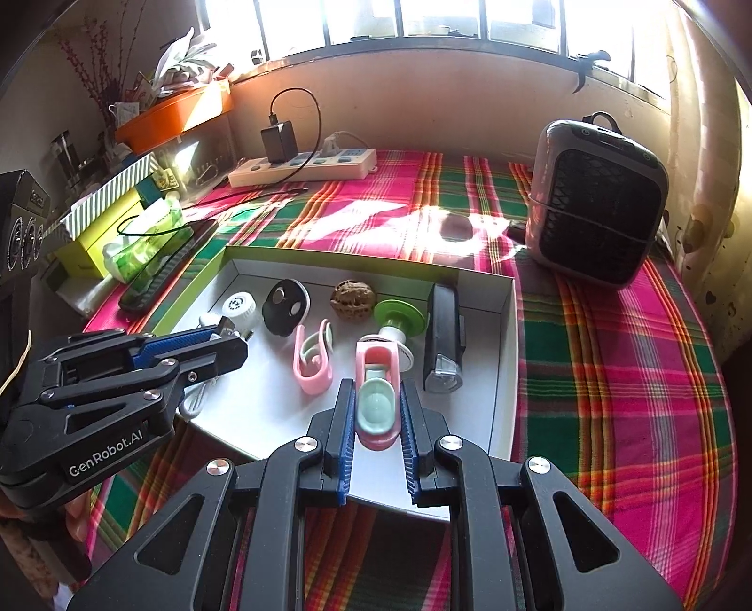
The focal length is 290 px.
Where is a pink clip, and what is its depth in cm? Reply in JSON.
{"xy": [311, 365], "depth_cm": 17.0}
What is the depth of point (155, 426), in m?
0.075
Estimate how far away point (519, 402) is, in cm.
15.3
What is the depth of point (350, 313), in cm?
19.0
